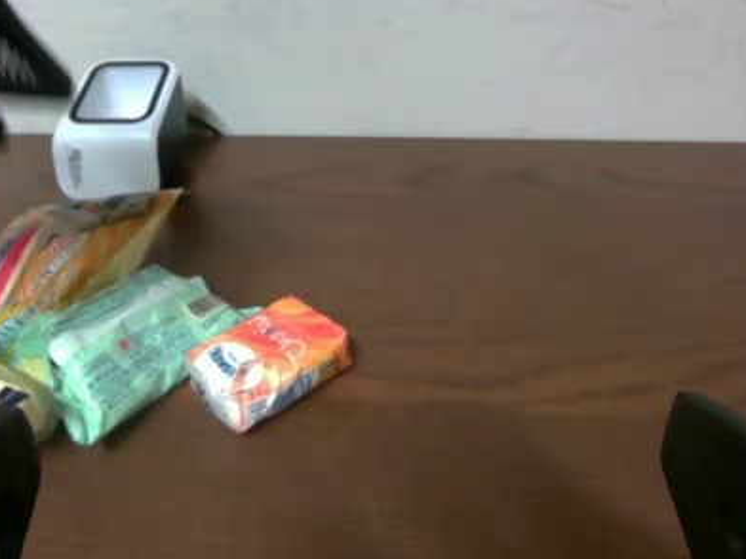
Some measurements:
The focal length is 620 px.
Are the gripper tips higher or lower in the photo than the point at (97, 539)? higher
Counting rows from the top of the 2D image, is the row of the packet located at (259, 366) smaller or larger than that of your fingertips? smaller
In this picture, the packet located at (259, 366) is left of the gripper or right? left
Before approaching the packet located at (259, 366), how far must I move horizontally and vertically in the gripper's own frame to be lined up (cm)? 3.9 left, 11.2 down
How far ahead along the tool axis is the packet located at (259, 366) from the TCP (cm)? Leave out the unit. 17.5
